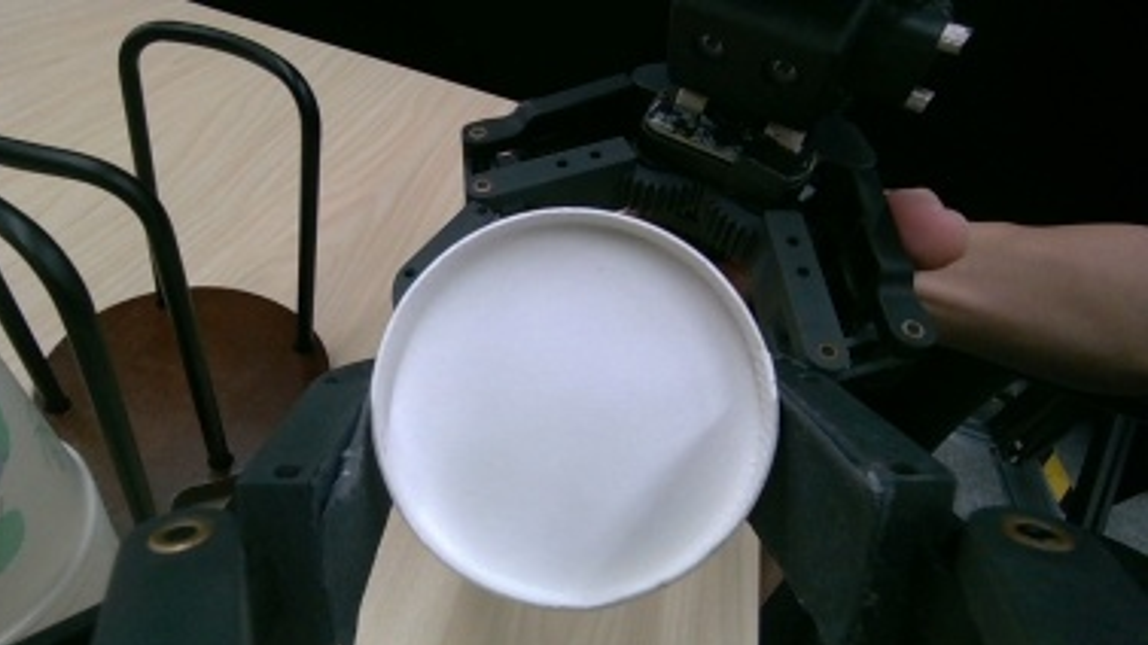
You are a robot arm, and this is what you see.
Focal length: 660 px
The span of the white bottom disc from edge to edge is 51 millimetres.
